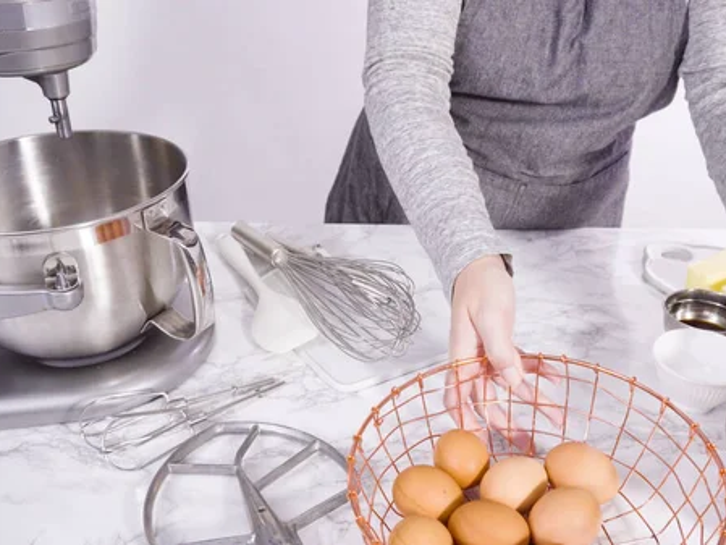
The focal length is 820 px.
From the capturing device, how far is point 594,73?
37.8 inches

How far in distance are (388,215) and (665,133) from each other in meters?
1.19

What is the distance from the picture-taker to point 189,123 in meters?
1.99

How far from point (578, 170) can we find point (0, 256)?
0.72 meters

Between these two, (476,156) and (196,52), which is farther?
(196,52)

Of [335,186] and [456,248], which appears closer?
[456,248]

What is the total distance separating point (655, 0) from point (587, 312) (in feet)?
1.24

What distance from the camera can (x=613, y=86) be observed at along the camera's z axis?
0.97 meters

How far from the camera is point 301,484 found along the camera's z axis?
0.66 m

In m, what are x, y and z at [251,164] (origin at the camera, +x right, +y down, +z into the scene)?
(-0.28, -0.27, 2.06)

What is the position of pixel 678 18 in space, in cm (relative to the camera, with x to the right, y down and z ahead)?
(36, -29, 93)

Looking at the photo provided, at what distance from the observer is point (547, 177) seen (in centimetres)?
107

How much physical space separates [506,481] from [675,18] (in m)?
0.61

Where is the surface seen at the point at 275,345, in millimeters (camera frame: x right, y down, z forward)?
(-86, 72, 808)

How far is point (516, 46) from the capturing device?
3.12ft

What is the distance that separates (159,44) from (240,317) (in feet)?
3.95

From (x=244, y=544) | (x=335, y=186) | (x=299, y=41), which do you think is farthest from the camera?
(x=299, y=41)

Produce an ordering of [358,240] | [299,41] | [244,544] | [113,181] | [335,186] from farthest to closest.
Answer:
[299,41] > [335,186] > [358,240] > [113,181] > [244,544]

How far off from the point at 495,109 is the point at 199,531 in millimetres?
632

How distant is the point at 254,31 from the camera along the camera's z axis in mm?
1873

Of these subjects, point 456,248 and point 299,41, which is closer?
point 456,248

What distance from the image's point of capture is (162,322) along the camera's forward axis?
76 centimetres

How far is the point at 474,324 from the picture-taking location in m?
0.65
